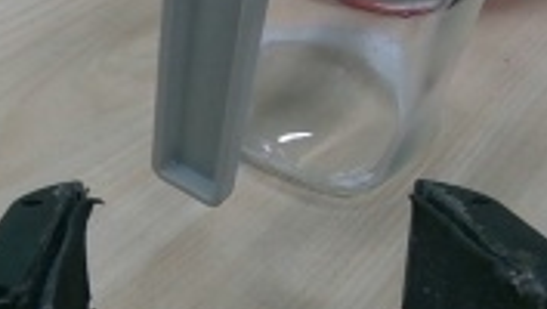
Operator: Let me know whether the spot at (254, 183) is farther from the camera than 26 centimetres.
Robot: No
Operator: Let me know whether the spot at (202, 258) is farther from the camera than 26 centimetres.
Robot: No
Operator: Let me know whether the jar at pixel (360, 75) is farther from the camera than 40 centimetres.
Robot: No
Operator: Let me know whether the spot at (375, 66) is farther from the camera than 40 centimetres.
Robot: No
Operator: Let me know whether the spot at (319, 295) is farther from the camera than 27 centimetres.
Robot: No
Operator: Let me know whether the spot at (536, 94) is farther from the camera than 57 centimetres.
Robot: No
